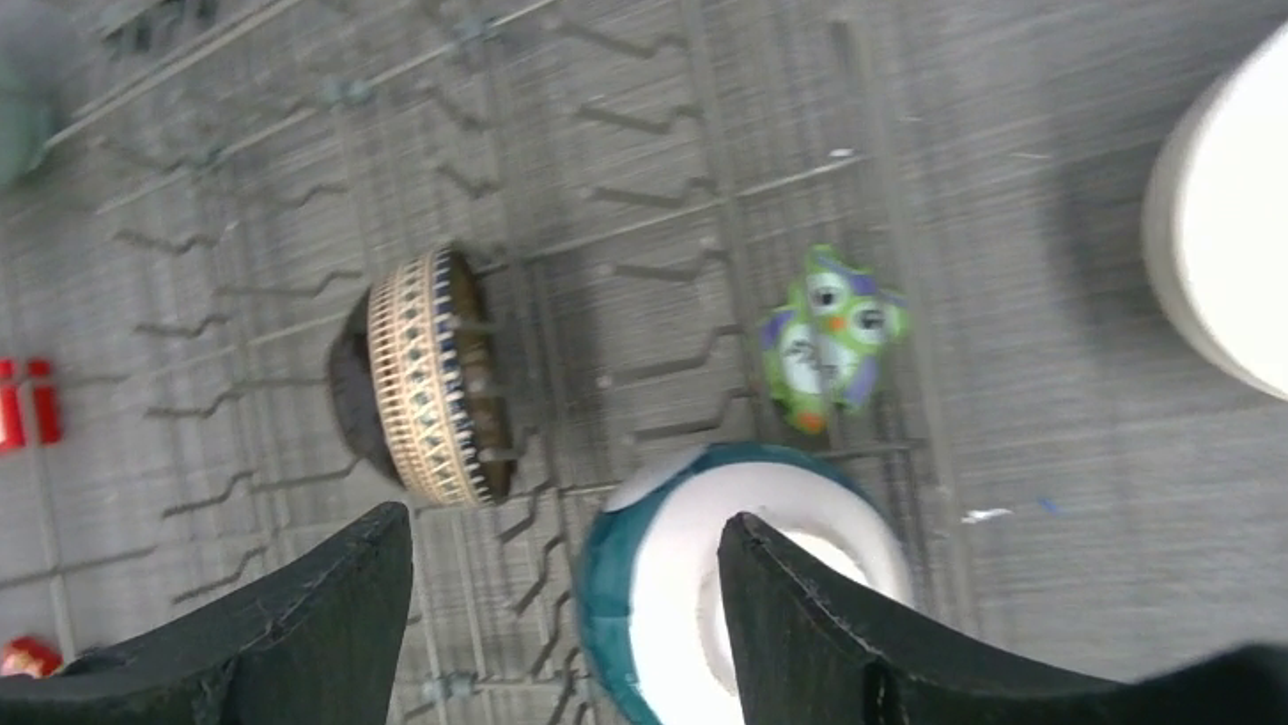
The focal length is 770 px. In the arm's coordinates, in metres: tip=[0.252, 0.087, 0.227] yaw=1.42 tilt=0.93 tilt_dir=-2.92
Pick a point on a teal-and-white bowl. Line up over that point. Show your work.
Teal-and-white bowl: at (652, 631)
Going straight down, the gripper lands at: (718, 476)
Gap right in the image ~ -0.015 m
Gap up in the image ~ -0.048 m
Image right, in the arm's axes = (cos(yaw), sin(yaw)) = (cos(1.42), sin(1.42)) = (0.150, 0.989)
Image up, in the arm's axes = (-sin(yaw), cos(yaw)) = (-0.989, 0.150)
Move = gap right * image right + gap up * image up = -0.015 * (0.150, 0.989) + (-0.048) * (-0.989, 0.150) = (0.045, -0.022) m
Target = tip + move = (0.252, 0.087) + (0.045, -0.022) = (0.297, 0.065) m
Distance to move = sqrt(0.045**2 + (-0.022)**2) = 0.050 m
Lined up already (within 0.02 m)? 0.050 >= 0.02, so no
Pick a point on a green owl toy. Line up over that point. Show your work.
Green owl toy: at (830, 332)
Going straight down, the gripper lands at: (718, 476)
Gap right in the image ~ 0.023 m
Gap up in the image ~ 0.053 m
Image right, in the arm's axes = (cos(yaw), sin(yaw)) = (cos(1.42), sin(1.42)) = (0.150, 0.989)
Image up, in the arm's axes = (-sin(yaw), cos(yaw)) = (-0.989, 0.150)
Move = gap right * image right + gap up * image up = 0.023 * (0.150, 0.989) + 0.053 * (-0.989, 0.150) = (-0.049, 0.031) m
Target = tip + move = (0.252, 0.087) + (-0.049, 0.031) = (0.203, 0.118) m
Distance to move = sqrt((-0.049)**2 + 0.031**2) = 0.058 m
Lined up already (within 0.02 m)? 0.058 >= 0.02, so no
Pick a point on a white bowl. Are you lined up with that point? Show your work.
White bowl: at (1237, 215)
Going straight down, the gripper lands at: (718, 476)
Gap right in the image ~ 0.136 m
Gap up in the image ~ 0.072 m
Image right, in the arm's axes = (cos(yaw), sin(yaw)) = (cos(1.42), sin(1.42)) = (0.150, 0.989)
Image up, in the arm's axes = (-sin(yaw), cos(yaw)) = (-0.989, 0.150)
Move = gap right * image right + gap up * image up = 0.136 * (0.150, 0.989) + 0.072 * (-0.989, 0.150) = (-0.051, 0.145) m
Target = tip + move = (0.252, 0.087) + (-0.051, 0.145) = (0.201, 0.232) m
Distance to move = sqrt((-0.051)**2 + 0.145**2) = 0.154 m
Lined up (within 0.02 m)? 0.154 >= 0.02, so no
